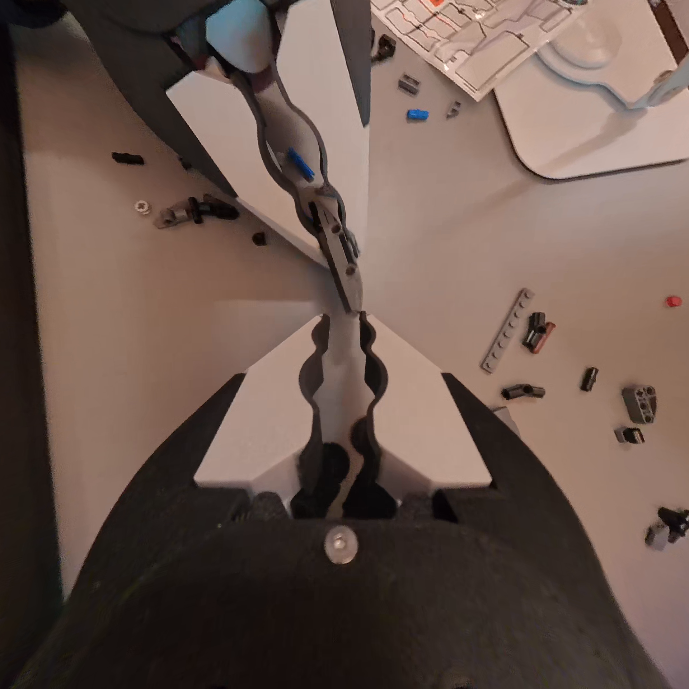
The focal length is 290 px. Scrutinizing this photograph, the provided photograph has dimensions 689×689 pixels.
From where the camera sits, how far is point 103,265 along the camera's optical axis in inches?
6.82

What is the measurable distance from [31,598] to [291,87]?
248 millimetres

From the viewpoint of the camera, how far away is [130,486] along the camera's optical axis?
0.062m

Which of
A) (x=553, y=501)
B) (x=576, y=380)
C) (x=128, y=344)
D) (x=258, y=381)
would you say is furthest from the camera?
(x=576, y=380)

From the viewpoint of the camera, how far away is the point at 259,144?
124 millimetres

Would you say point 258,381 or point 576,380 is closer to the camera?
point 258,381

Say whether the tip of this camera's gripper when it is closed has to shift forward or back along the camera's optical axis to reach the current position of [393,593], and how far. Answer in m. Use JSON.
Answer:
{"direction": "back", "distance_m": 0.109}

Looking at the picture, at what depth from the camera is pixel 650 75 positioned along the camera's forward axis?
234 mm

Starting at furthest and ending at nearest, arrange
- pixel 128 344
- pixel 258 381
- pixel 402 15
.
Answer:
pixel 402 15 → pixel 128 344 → pixel 258 381

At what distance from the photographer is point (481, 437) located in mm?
73

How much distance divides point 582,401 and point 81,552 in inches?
11.83

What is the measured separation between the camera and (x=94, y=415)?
0.159 m

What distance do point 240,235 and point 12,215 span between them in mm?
125

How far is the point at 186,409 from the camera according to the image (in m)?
0.164

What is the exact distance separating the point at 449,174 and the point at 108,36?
0.191 meters

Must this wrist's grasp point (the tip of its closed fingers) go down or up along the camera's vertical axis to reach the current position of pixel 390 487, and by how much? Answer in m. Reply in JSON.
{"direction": "down", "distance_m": 0.051}

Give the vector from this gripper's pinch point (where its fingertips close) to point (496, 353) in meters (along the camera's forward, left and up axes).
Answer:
(0.031, -0.096, -0.020)

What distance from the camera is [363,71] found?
0.362ft

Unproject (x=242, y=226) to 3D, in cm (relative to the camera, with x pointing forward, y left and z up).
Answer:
(18.6, 6.6, 7.6)

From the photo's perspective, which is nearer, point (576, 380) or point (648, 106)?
point (576, 380)

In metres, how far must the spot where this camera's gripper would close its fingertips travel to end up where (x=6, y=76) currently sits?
0.264

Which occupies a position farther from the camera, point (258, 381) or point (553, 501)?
point (258, 381)

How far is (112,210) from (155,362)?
10.1 centimetres

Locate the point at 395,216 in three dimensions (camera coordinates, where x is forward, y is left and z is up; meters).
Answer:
(0.198, -0.035, 0.087)

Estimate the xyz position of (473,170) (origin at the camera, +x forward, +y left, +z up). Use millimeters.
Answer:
(211, -94, 127)

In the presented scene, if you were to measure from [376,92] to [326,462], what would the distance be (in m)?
0.260

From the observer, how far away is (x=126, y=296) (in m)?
0.171
